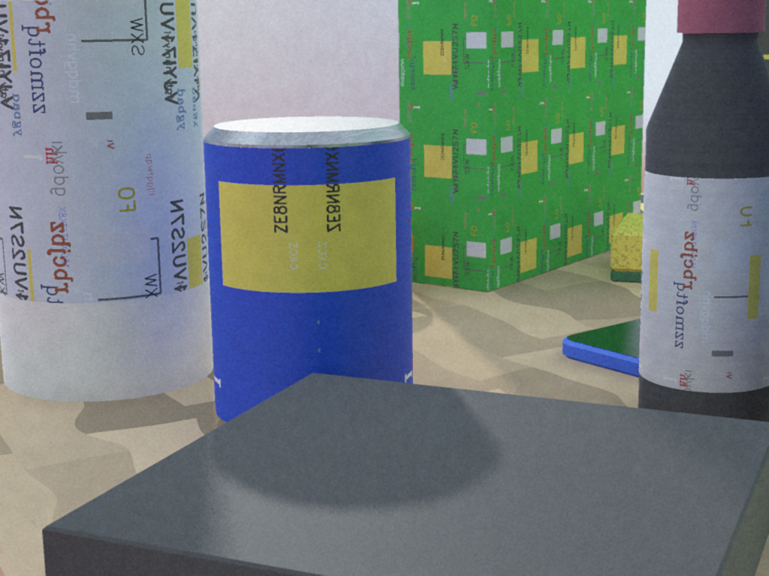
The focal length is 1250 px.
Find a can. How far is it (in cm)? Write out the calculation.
Position in the image: (307, 253)
Opposite edges: (209, 272), (410, 263)
Apparent size = sqrt((410 - 209)**2 + (272 - 263)**2) = 201 px
Actual size ~ 7.2 cm
Depth = focal length * actual size / apparent size = 1250 * 7.2 / 201 = 44.8 cm
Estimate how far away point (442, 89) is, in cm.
67.5
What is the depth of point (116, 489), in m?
0.321
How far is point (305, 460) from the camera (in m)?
0.340
